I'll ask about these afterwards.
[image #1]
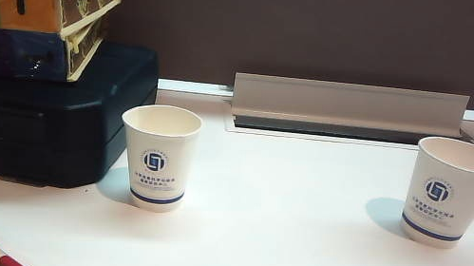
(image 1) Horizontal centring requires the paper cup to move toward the right.
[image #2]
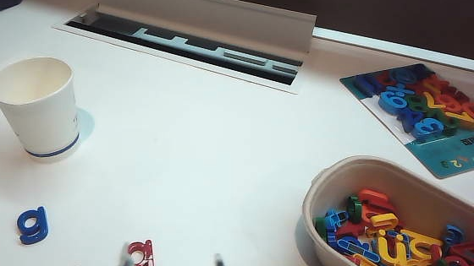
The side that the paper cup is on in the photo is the left.
